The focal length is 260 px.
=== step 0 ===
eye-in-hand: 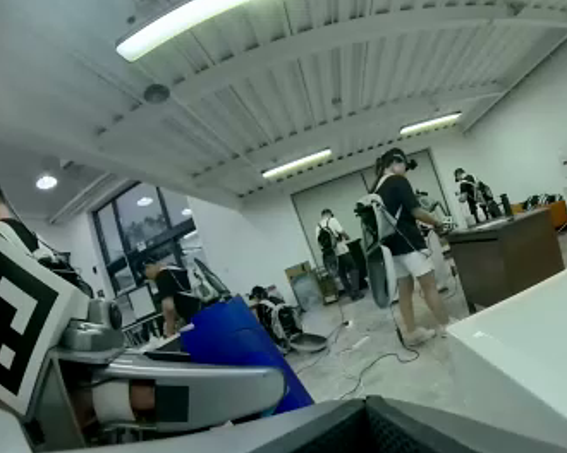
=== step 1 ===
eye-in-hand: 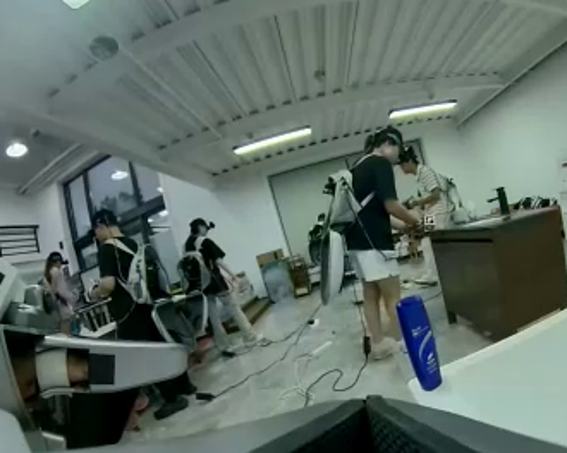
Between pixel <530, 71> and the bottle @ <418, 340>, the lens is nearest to the bottle @ <418, 340>.
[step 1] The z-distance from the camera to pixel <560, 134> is 2.29 m.
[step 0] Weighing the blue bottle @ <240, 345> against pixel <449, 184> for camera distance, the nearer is the blue bottle @ <240, 345>.
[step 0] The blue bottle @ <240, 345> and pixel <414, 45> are 3.56 m apart.
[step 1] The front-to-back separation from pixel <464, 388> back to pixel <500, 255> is 0.58 m.
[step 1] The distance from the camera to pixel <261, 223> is 5.21 m.
